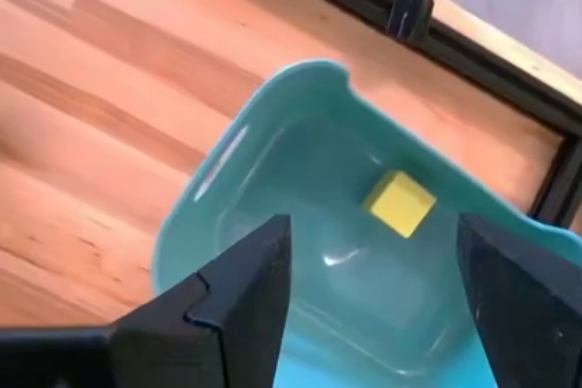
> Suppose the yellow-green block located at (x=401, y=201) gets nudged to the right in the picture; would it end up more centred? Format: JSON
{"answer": "no"}
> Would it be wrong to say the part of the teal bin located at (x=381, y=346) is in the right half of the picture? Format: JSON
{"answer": "no"}
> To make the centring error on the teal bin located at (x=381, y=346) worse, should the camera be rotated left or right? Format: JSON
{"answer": "left"}
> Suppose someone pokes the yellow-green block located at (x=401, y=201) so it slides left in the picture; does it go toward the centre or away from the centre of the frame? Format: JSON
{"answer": "toward the centre"}
